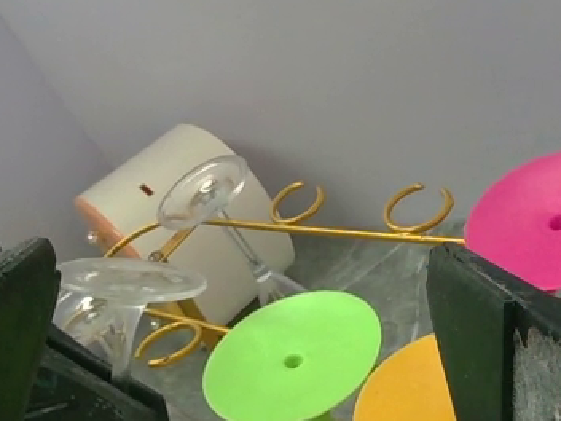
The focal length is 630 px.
Does point (249, 303) lie beyond 1000 millimetres of the camera? Reply YES or NO. -> NO
Tell me how far it is between point (153, 216) and point (453, 193). Roughly is fine. Don't use digits. -> three hundred sixty-seven millimetres
How far is point (34, 410) to point (249, 303)? Roughly is fine. Don't use digits. -> five hundred thirty-seven millimetres
In three-dimensional space, how far apart are point (486, 412) and point (262, 77)? Roughly is fine. Don't use digits. -> six hundred ninety-eight millimetres
Camera-to-point (153, 216) range? Roughly is fine. Don't use digits. -> six hundred ninety-five millimetres
Which object lies further away from the lens, point (453, 193) or point (34, 410)? -> point (453, 193)
